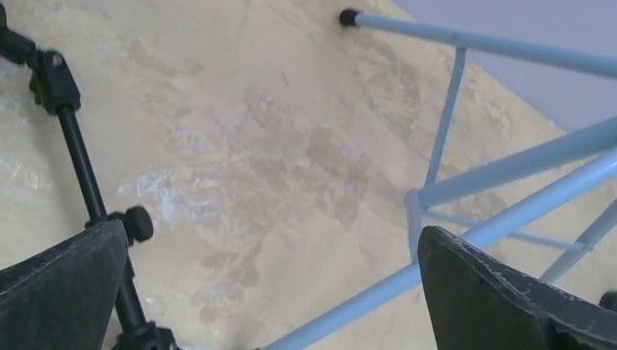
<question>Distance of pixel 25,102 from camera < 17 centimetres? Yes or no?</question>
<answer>No.</answer>
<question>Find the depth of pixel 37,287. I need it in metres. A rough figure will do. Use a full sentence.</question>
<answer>The range from the camera to pixel 37,287 is 0.10 metres.</answer>
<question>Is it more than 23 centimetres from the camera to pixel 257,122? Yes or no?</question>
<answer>Yes.</answer>
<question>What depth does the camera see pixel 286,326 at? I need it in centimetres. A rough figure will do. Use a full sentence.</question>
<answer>Measured from the camera, pixel 286,326 is 39 centimetres away.</answer>
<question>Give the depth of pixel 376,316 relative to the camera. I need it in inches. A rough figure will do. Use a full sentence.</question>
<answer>From where the picture was taken, pixel 376,316 is about 17 inches away.</answer>
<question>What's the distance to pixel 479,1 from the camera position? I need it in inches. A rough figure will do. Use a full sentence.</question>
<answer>The distance between the lens and pixel 479,1 is 22 inches.</answer>
